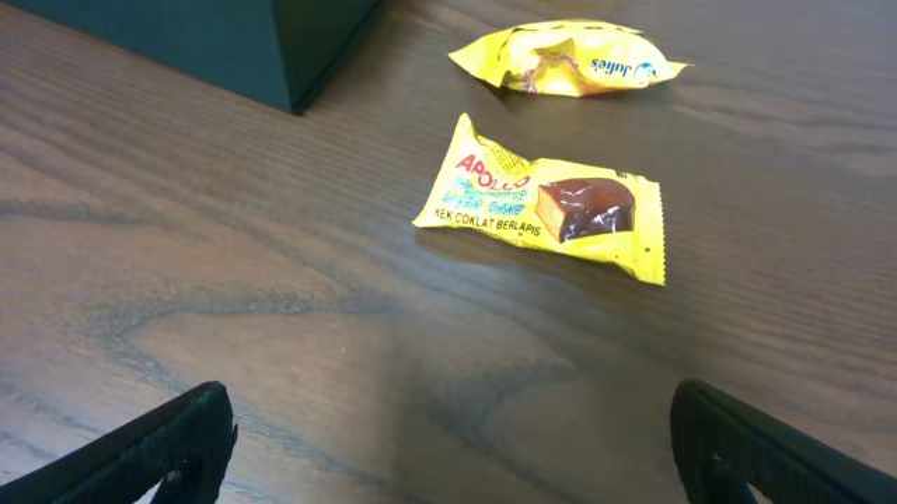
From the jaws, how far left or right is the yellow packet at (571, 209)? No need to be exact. Estimate: 5cm right.
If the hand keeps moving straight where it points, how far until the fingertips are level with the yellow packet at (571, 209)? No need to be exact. About 11cm, forward only.
